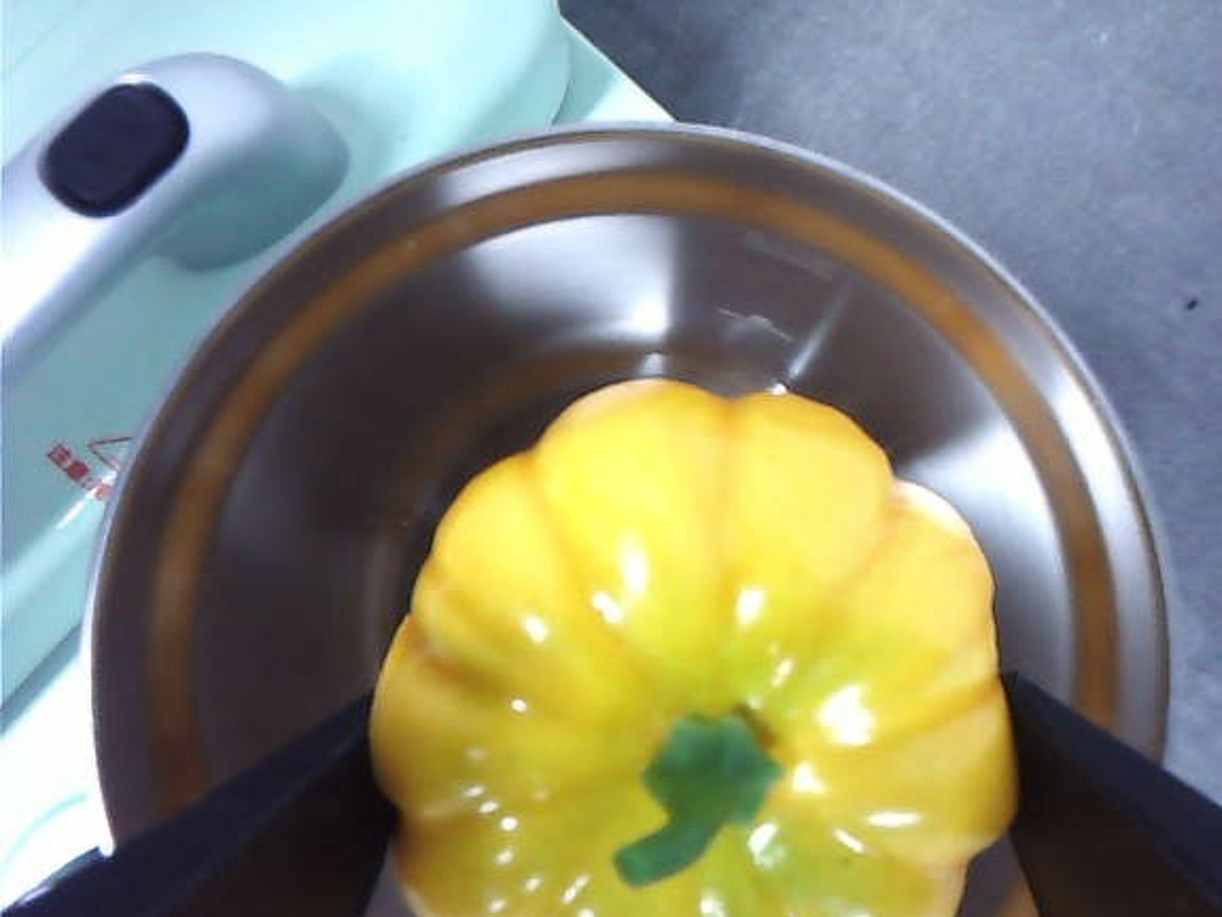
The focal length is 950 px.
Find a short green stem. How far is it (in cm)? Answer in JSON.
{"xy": [709, 775], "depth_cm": 10.3}
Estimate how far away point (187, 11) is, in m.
0.19
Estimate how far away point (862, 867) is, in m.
0.10
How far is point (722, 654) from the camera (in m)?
0.10
